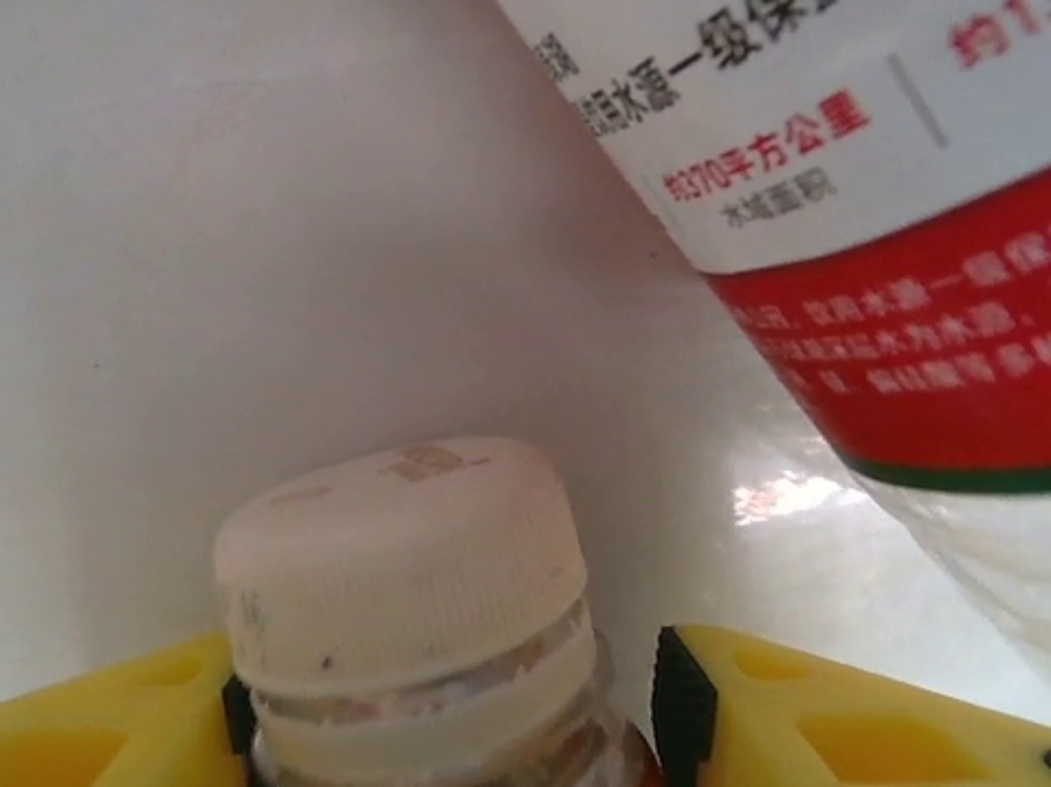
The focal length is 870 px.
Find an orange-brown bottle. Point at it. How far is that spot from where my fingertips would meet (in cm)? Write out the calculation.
Where the fingertips would meet: at (468, 667), depth: about 9.4 cm
Orange-brown bottle: at (421, 660), depth: about 6.4 cm
Ahead = object depth - fingertip depth = 6.4 - 9.4 = -3.0 cm
Right of the fingertips: about -0.4 cm
Down from the fingertips: about -1.1 cm
Straight-line distance = sqrt(ahead^2 + right^2 + down^2) = sqrt((-3.0)^2 + (-0.4)^2 + (-1.1)^2) = 3.2 cm
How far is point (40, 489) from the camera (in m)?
0.09
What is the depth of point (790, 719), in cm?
6.8
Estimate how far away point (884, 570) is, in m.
0.10
